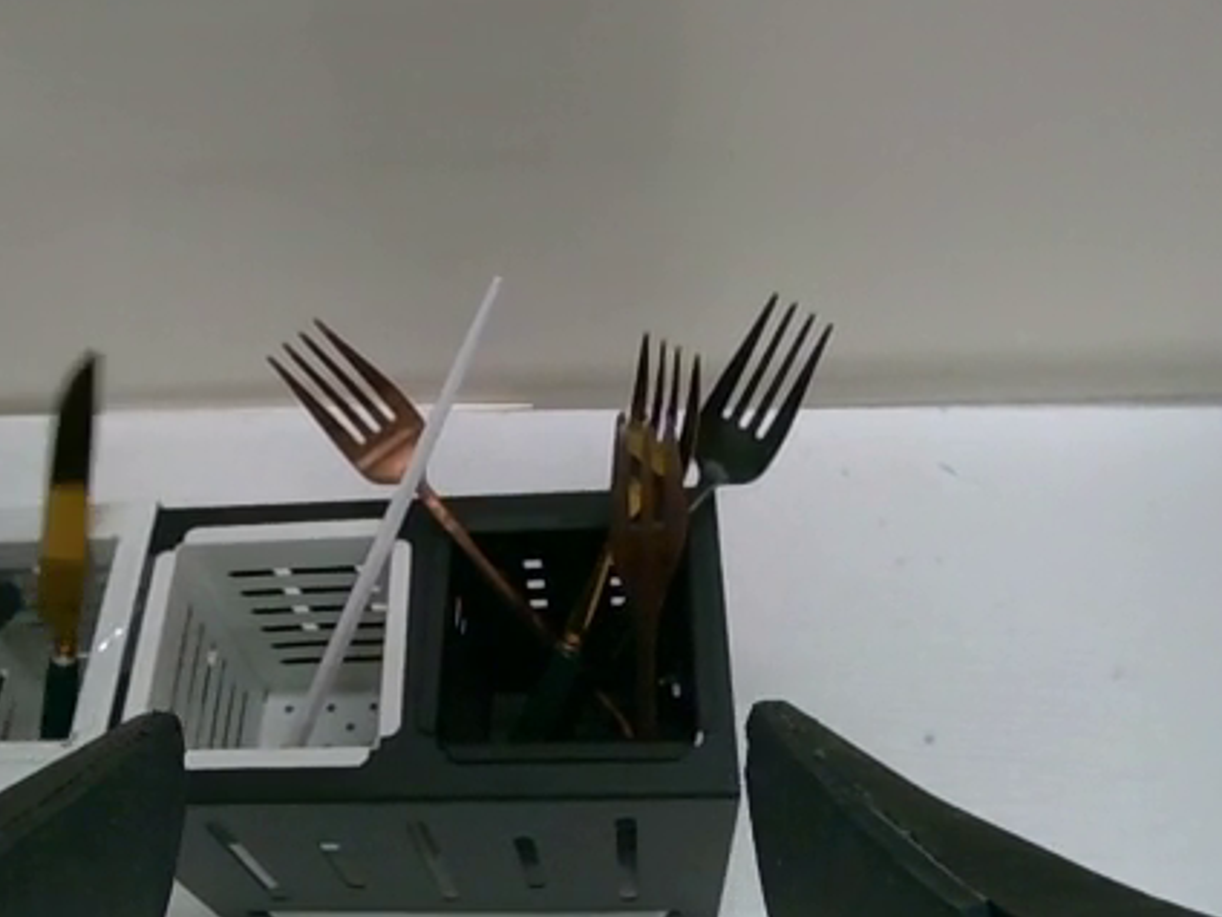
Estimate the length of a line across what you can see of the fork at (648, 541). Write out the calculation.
True size ≈ 2.3 cm
Endpoints: (609, 539), (683, 543)
Size in the image = √((683 - 609)² + (543 - 539)²) = 74 px
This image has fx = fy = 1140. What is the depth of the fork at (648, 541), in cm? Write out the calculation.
Depth = focal length × true size / size in the image = 1140 × 2.3 / 74 = 35.4 cm
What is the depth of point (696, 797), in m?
0.314
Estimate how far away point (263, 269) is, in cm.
51.0
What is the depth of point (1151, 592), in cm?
47.3
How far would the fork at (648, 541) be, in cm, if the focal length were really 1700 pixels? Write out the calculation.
Depth = focal length × true size / size in the image = 1700 × 2.3 / 74 = 52.8 cm
